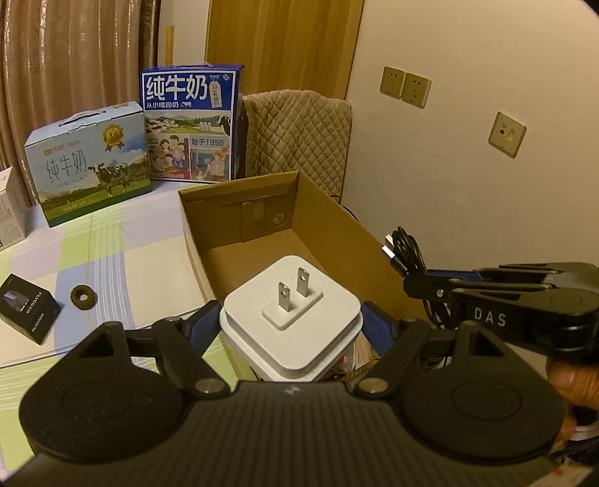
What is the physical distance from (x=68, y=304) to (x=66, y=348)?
0.273 feet

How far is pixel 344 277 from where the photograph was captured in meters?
0.44

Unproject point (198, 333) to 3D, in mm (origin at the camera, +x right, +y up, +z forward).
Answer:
(-40, -41, 109)

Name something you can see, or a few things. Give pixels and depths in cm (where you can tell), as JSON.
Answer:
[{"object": "open cardboard box", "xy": [337, 221], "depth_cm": 41.6}, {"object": "small black box", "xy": [28, 307]}, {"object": "white plug adapter", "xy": [290, 316], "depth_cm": 12.3}, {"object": "dark ring", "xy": [83, 297]}, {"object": "checked table", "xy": [112, 262], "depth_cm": 42.2}]

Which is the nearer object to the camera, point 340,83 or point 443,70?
point 443,70

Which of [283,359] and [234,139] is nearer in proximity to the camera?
[283,359]

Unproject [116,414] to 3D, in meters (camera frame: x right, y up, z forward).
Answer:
(-0.038, -0.038, 0.043)

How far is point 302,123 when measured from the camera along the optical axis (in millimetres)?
786

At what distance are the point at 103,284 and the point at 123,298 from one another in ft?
0.18

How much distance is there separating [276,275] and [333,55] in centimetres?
85.6

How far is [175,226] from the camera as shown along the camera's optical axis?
1.704 ft

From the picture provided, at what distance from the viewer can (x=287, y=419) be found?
0.05m

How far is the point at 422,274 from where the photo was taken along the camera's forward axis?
187mm

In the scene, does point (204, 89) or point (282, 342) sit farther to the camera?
point (204, 89)

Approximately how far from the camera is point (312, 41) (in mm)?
677

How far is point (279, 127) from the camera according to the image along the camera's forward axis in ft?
2.46

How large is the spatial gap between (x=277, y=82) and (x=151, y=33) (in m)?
0.86

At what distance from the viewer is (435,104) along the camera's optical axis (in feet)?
2.06
